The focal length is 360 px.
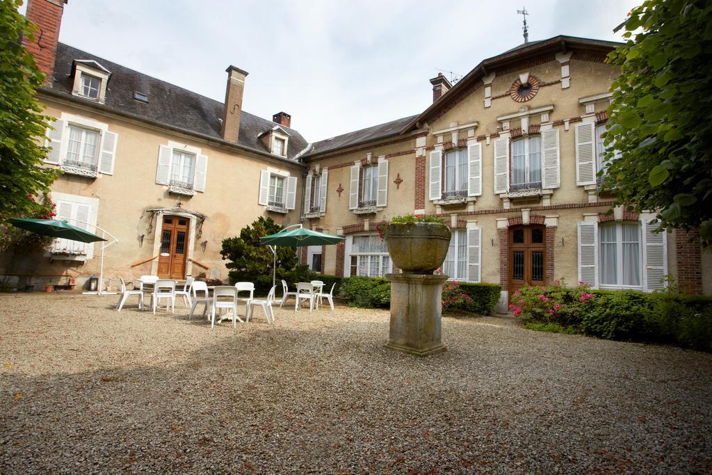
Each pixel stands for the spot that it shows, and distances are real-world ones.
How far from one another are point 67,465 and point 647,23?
477 cm

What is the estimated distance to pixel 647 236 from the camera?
7910mm

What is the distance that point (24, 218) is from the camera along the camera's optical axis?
8406 millimetres

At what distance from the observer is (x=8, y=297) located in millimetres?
8164

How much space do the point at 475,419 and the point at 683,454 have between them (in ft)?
4.00

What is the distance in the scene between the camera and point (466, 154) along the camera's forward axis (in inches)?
435

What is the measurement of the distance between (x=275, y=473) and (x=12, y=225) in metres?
10.8

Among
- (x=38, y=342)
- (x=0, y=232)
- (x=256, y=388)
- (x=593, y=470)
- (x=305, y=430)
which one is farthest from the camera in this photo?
(x=0, y=232)

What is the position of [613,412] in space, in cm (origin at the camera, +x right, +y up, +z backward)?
(204, -138, -285)

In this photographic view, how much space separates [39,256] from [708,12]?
43.4 feet

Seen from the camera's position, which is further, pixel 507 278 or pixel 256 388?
pixel 507 278

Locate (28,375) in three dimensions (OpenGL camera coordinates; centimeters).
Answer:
(-293, -124, -322)

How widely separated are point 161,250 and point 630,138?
12357mm

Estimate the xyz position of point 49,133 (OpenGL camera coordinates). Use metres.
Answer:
(-8.55, 2.88, -10.01)

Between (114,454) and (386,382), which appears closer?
(114,454)

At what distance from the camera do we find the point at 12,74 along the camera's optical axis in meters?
4.44

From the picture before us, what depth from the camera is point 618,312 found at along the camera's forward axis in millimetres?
6121

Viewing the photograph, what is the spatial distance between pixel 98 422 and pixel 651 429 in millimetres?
3819

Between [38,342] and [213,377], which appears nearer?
[213,377]

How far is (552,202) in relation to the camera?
9.21m

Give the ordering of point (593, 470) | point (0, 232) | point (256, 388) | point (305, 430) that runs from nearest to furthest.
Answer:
point (593, 470), point (305, 430), point (256, 388), point (0, 232)

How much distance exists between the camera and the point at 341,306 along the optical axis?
9.95m

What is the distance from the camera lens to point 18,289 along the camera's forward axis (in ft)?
30.7
